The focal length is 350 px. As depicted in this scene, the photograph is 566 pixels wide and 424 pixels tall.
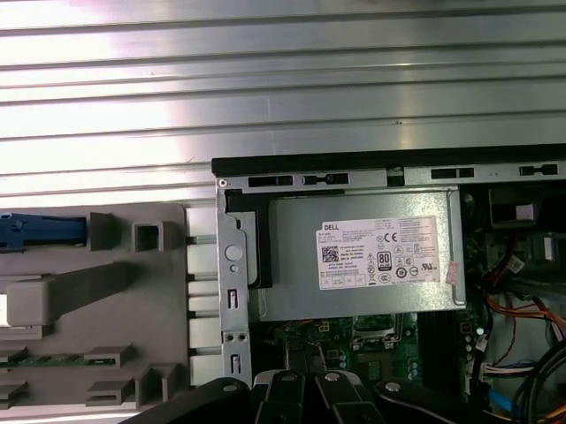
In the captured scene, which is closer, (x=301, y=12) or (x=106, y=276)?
(x=106, y=276)

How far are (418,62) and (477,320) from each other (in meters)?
0.285

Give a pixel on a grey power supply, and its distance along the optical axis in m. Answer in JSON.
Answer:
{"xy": [363, 255], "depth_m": 0.220}

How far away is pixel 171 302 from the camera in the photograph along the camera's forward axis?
0.368 meters

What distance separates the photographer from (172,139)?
38.0cm

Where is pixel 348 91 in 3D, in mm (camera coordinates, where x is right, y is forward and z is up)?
(71, 384, 137)

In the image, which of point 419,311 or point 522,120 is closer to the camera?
point 419,311

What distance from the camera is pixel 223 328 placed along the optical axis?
202 mm

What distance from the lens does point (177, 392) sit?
0.352m

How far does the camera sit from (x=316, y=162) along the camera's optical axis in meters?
0.210

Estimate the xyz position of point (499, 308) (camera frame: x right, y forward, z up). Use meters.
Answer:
(0.208, 0.334, -0.090)

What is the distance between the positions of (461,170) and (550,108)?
0.272m

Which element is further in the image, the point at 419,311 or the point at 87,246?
the point at 87,246

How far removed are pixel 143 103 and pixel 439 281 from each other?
341mm

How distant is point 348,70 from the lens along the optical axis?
385 mm

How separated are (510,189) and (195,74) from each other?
0.322m

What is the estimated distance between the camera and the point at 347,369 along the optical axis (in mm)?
353

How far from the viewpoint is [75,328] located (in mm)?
365
